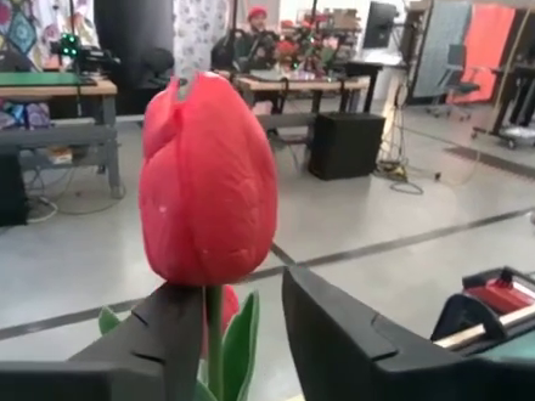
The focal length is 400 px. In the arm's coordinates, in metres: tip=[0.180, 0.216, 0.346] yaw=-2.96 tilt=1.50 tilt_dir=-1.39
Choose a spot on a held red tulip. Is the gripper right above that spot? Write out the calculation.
Held red tulip: at (208, 182)
Going straight down, the gripper lands at: (248, 284)
Offset right in the image ~ -0.013 m
Offset up in the image ~ -0.013 m (measured parallel to the ground, though from here the point appears above the landing spot)
Image right, in the arm's axes = (cos(yaw), sin(yaw)) = (cos(-2.96), sin(-2.96)) = (-0.984, -0.181)
Image up, in the arm's axes = (-sin(yaw), cos(yaw)) = (0.181, -0.984)
Move = offset right * image right + offset up * image up = -0.013 * (-0.984, -0.181) + (-0.013) * (0.181, -0.984) = (0.010, 0.015) m
New position = tip + move = (0.180, 0.216) + (0.010, 0.015) = (0.190, 0.231) m
Length of the move = sqrt(0.010**2 + 0.015**2) = 0.018 m
Lined up (within 0.02 m)? 0.018 < 0.02, so yes
